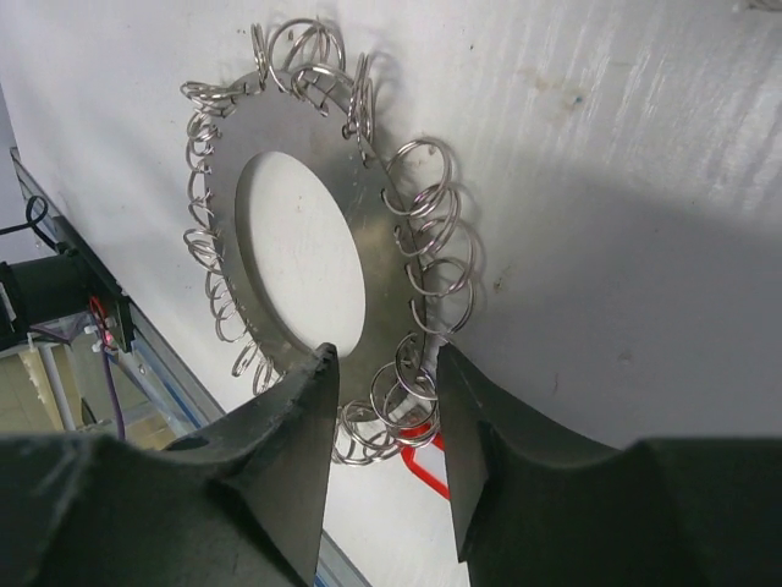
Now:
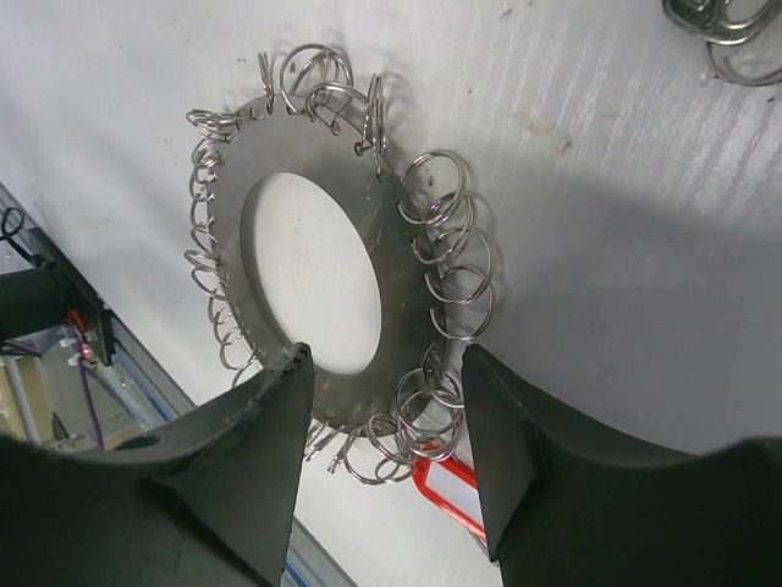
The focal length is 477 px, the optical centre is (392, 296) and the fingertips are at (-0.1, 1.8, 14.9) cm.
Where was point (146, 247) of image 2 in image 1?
[158, 232]
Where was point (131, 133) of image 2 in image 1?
[139, 114]
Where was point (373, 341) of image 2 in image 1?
[358, 328]
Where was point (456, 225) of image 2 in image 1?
[439, 216]
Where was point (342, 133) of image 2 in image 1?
[331, 115]
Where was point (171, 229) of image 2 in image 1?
[180, 212]
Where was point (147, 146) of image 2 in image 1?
[153, 125]
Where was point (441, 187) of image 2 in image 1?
[430, 171]
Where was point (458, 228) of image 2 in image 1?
[441, 218]
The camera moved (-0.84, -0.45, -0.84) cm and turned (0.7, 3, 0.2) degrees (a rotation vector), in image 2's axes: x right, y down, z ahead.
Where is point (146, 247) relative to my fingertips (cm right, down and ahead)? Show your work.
Same point in image 1: (158, 232)
Lens distortion: small
With the camera's turn undone = (158, 232) rotated by (-0.7, -3, -0.2) degrees = (126, 237)
Shift in x = 126 - 146 = -20 px
Pixels from centre = 126 - 392 = -266 px
Depth = (focal length * move right - pixels from centre * move ahead) / shift = (477 * (-0.84) - (-266) * (-0.84)) / (-20) = (-400.68 - 223.44) / (-20) = -624.12 / (-20) = 31.2 cm
Right of the camera ~ -16.3 cm
Down from the camera ~ -3.3 cm
From the fingertips = (right, down, depth) - fingertips = (-16.3, -3.3, 31.2) - (-0.1, 1.8, 14.9) = (-16.2, -5.1, 16.3) cm
Between the fingers? no
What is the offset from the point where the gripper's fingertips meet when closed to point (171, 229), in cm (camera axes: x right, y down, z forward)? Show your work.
Same point in image 1: (180, 212)
Lens distortion: small
With the camera's turn undone = (180, 212) rotated by (-0.7, -3, -0.2) degrees = (150, 217)
Shift in x = 150 - 171 = -21 px
Pixels from centre = 150 - 392 = -242 px
Depth = (focal length * move right - pixels from centre * move ahead) / shift = (477 * (-0.84) - (-242) * (-0.84)) / (-21) = (-400.68 - 203.28) / (-21) = -603.96 / (-21) = 28.8 cm
Right of the camera ~ -13.5 cm
Down from the camera ~ -4.1 cm
From the fingertips = (right, down, depth) - fingertips = (-13.5, -4.1, 28.8) - (-0.1, 1.8, 14.9) = (-13.4, -5.9, 13.9) cm
Between the fingers? no
